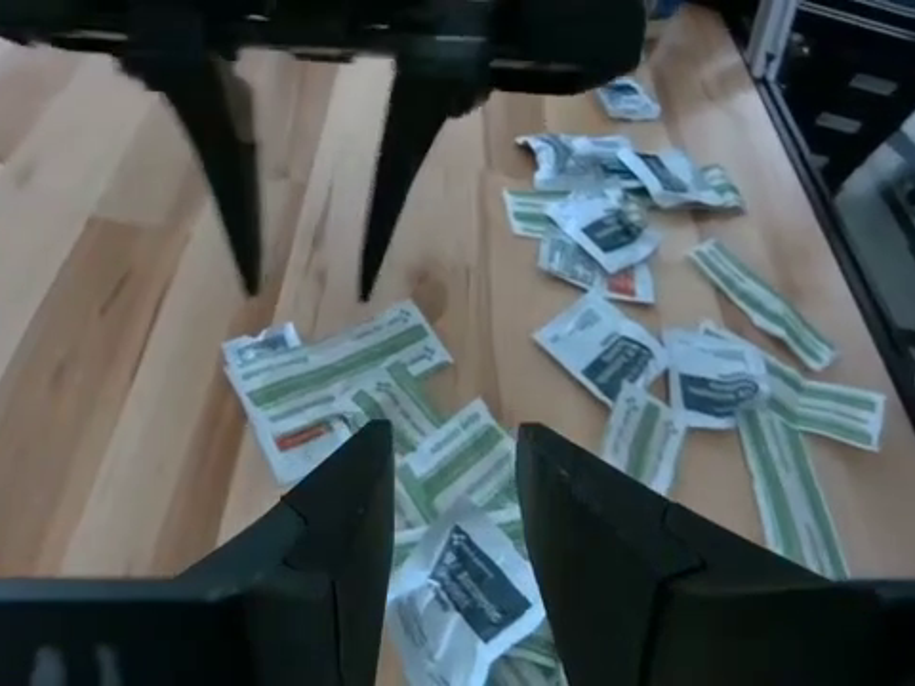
### In the camera image, which one lacks the other on its right side: the green-striped strip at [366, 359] or the small white packet at [603, 345]?
[1] the green-striped strip
[2] the small white packet
[2]

### To approach the small white packet at [603, 345] from its side facing toward the gripper, should you come in from the right or left, in the camera's view?
[1] left
[2] right
[1]

